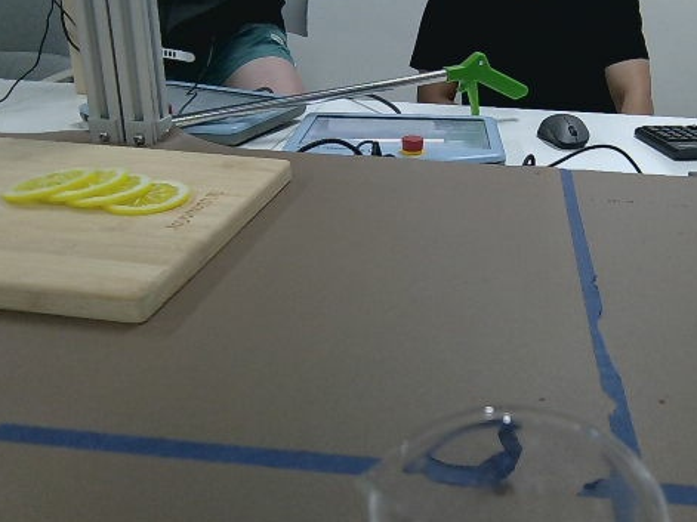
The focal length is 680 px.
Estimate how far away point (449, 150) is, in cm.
93.2
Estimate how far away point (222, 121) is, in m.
1.01
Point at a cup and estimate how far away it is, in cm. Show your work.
Position in the image: (505, 490)
Endpoints: (364, 490), (660, 490)
Apparent span = 660 − 364 = 296 px
Actual span ≈ 11.3 cm
Depth = focal length × actual span / apparent span = 680 × 11.3 / 296 = 26.0 cm
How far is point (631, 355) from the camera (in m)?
0.35
